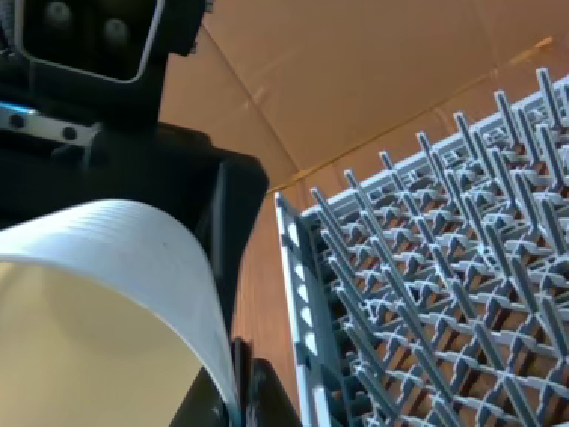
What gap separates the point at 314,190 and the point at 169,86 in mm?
321

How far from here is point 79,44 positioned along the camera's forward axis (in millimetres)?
157

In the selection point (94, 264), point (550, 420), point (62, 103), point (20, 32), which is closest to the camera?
point (94, 264)

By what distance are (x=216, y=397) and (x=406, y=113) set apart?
35.05 inches

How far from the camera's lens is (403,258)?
629mm

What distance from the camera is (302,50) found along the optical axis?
0.828 meters

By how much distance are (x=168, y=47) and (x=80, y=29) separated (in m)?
0.029

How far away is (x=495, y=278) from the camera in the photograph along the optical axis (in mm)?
541

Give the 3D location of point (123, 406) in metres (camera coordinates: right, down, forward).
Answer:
(-0.044, 0.052, 0.127)

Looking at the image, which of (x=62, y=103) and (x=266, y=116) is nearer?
(x=62, y=103)

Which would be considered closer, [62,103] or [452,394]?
[62,103]

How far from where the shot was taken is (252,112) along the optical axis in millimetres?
876

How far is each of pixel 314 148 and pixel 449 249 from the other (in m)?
0.386

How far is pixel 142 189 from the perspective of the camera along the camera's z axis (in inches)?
7.23

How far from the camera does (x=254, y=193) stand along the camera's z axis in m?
0.187

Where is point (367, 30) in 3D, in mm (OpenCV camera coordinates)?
(133, -299, 825)

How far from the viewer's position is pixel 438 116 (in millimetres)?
871

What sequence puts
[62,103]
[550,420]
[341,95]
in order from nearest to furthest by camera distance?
[62,103] < [550,420] < [341,95]

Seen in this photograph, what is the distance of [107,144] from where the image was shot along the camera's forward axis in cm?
17.4

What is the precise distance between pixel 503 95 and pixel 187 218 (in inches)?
23.41

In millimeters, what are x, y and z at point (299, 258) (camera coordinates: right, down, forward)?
(18, 60, 654)

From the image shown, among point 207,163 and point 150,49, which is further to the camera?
point 207,163

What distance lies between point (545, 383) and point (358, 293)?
0.758ft
